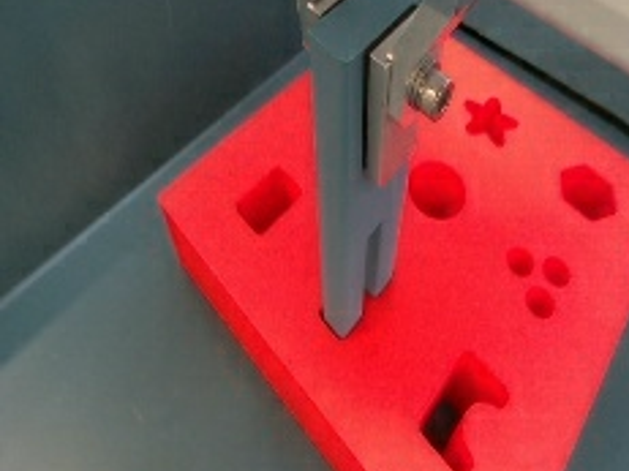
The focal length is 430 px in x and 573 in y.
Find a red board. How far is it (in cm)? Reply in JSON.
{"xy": [551, 230], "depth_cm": 24.7}
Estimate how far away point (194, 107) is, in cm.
33.3
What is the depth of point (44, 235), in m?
0.276
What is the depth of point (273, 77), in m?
0.381
